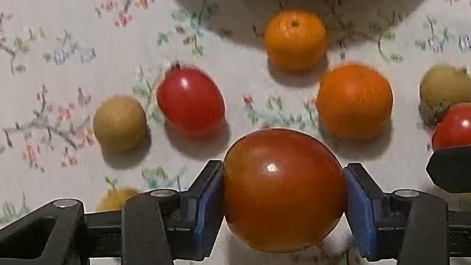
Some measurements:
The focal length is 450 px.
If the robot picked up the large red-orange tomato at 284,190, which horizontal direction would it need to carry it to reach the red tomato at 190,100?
left
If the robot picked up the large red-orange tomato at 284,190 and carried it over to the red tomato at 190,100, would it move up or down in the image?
up
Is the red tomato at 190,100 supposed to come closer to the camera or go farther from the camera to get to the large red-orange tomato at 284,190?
closer
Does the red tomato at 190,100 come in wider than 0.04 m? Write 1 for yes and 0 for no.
0
